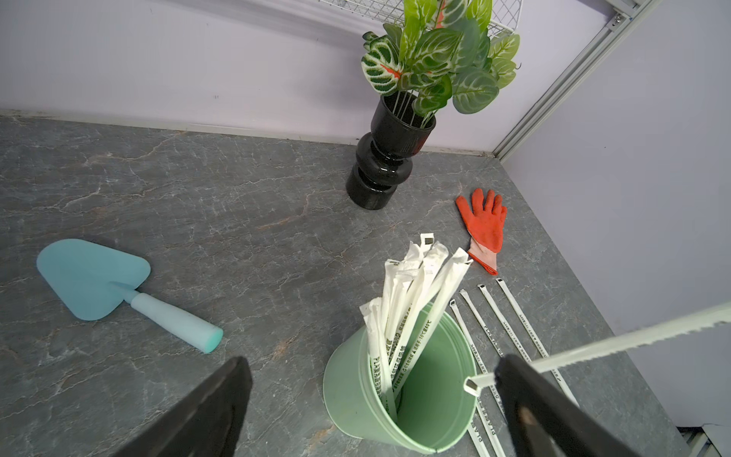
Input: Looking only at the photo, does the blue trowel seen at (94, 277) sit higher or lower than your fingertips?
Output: higher
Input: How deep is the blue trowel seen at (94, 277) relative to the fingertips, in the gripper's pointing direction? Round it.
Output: approximately 7 in
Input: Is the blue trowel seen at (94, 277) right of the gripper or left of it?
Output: left
